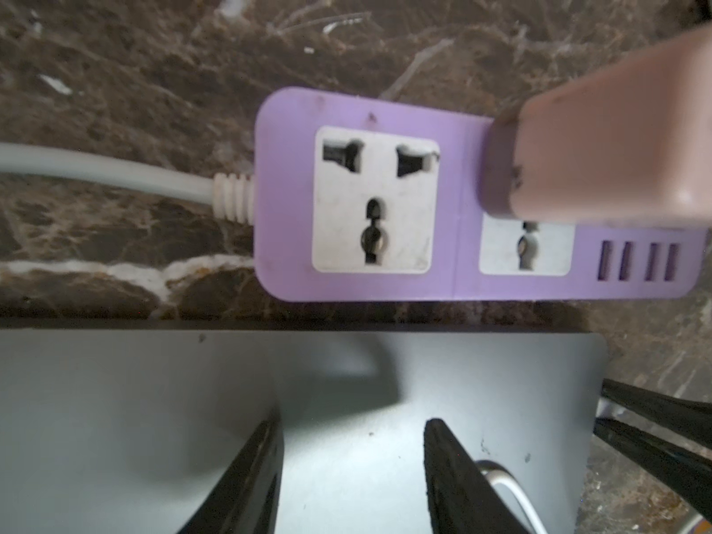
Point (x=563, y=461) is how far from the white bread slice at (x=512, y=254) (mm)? no white bread slice in view
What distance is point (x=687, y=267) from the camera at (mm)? 112mm
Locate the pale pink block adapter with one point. (x=620, y=139)
